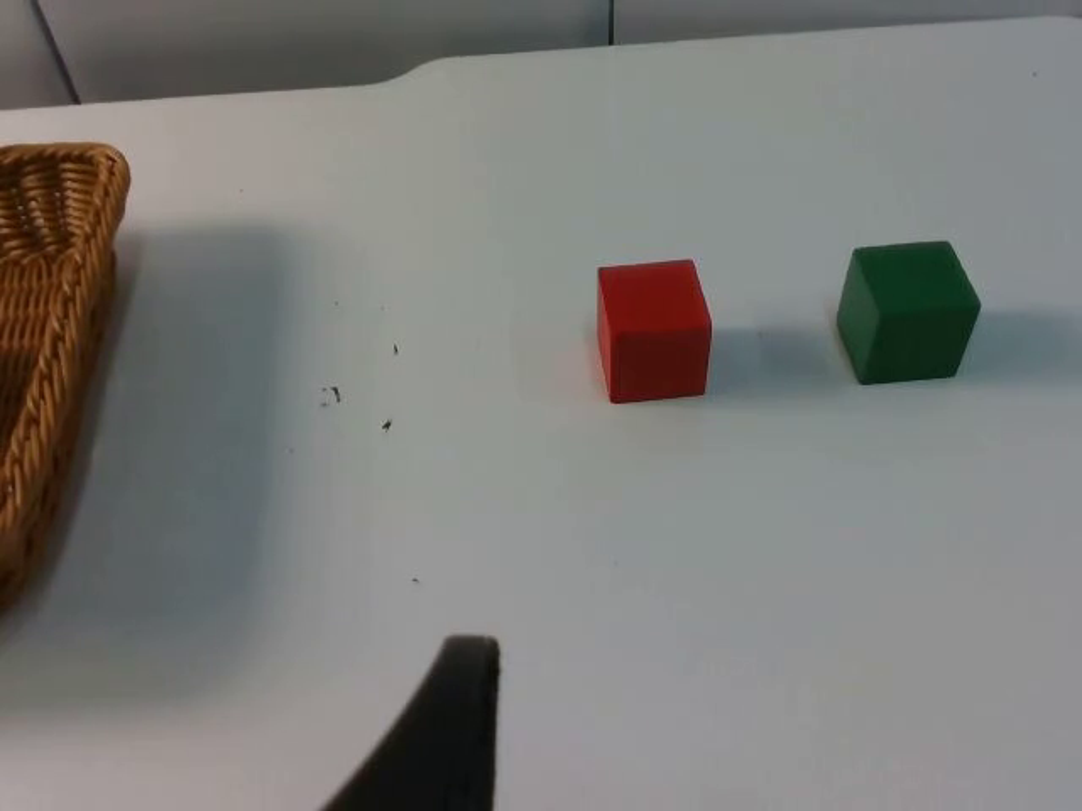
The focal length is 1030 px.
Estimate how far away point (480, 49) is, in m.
0.78
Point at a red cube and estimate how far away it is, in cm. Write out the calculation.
Position in the image: (653, 330)
Endpoints: (649, 264), (660, 399)
Apparent size = sqrt((660 - 649)**2 + (399 - 264)**2) = 135 px
Actual size ~ 6.6 cm
Distance = focal length * actual size / apparent size = 1030 * 6.6 / 135 = 50.4 cm
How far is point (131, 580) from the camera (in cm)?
45.7
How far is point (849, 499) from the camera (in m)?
0.47
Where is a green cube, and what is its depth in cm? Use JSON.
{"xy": [908, 313], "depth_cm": 47.2}
